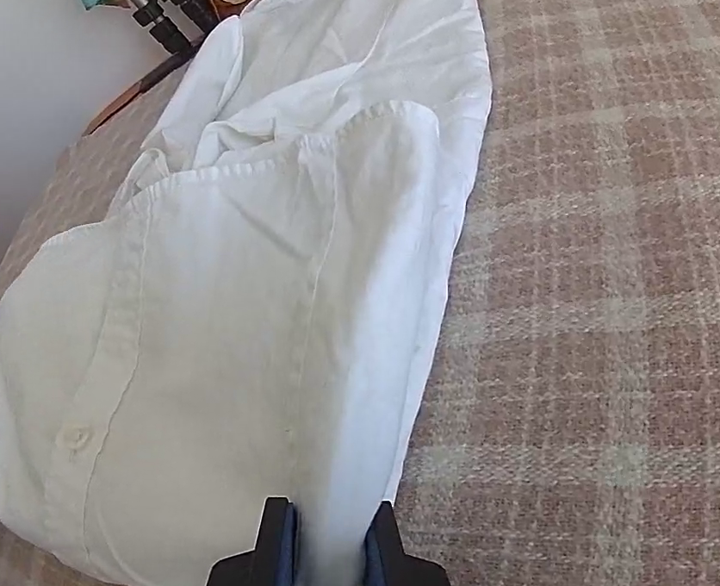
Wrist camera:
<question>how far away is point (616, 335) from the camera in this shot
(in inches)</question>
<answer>4.9 inches</answer>
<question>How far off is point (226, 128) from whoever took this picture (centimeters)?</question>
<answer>21.7 centimeters</answer>
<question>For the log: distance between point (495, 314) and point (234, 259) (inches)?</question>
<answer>3.2 inches</answer>
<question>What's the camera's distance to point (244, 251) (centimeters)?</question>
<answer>16.4 centimeters</answer>
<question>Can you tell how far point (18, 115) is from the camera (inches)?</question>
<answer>26.1 inches</answer>
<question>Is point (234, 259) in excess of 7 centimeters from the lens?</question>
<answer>yes</answer>
